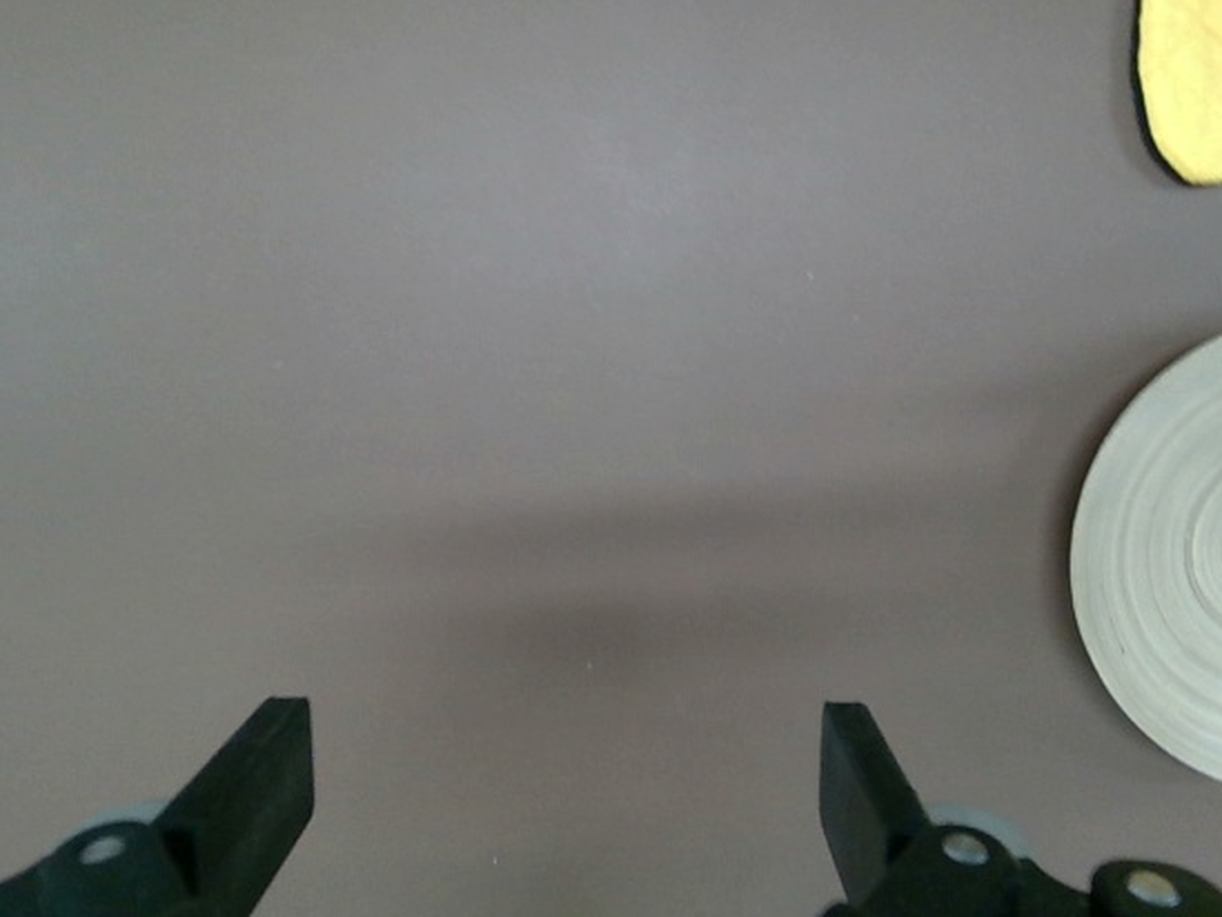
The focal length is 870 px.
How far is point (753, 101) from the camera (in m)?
0.531
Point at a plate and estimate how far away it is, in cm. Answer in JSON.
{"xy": [1205, 633], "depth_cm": 53.6}
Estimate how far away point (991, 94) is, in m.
0.528
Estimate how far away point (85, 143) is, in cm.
54.2
